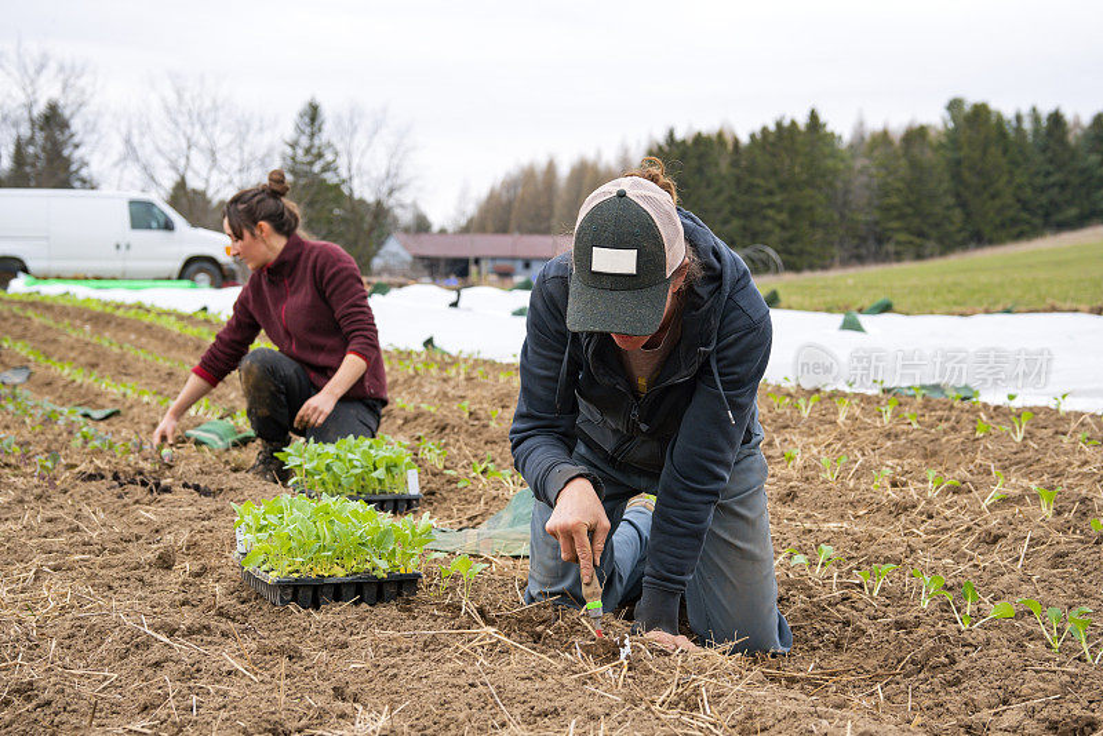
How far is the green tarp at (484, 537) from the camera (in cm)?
332.0
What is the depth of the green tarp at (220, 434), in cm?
479.7
